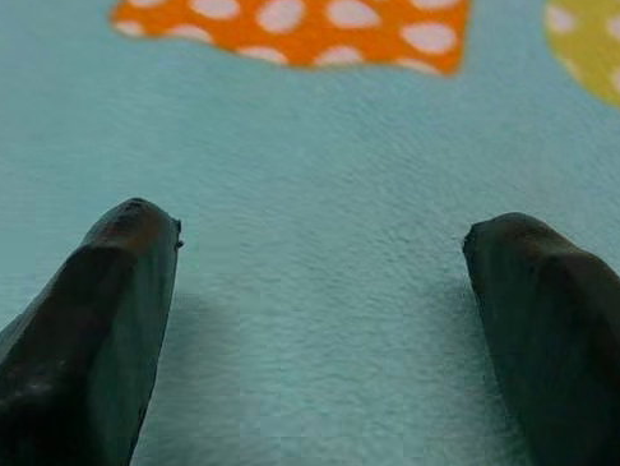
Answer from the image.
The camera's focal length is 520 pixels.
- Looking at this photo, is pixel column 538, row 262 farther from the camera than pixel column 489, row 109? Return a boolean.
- false
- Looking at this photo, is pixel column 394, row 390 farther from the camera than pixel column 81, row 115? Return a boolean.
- false
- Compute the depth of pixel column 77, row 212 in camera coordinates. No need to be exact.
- 14 centimetres
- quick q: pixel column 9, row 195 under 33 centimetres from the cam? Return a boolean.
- true
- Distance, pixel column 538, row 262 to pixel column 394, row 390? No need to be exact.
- 5 centimetres
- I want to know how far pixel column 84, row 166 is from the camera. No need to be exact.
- 15 centimetres
